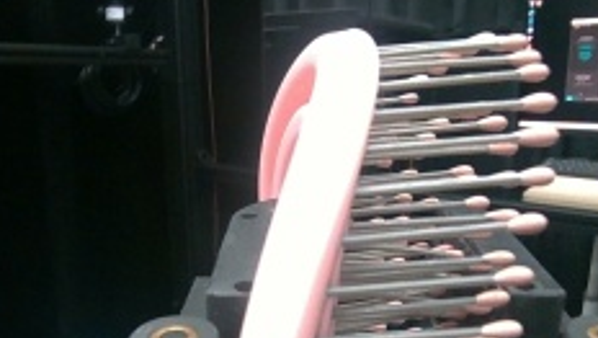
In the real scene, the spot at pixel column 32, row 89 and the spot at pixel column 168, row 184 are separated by 1.4 feet, point to point.
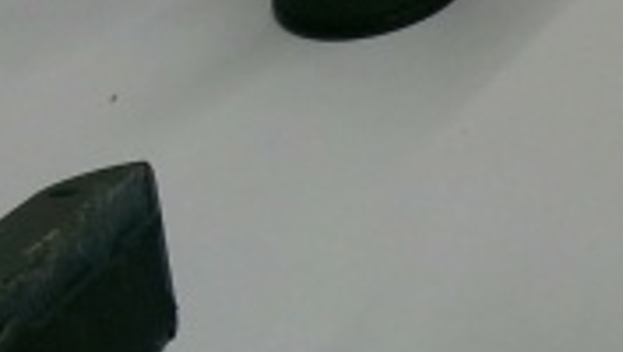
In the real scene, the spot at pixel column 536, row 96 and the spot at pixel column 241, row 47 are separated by 0.4 feet, point to point.
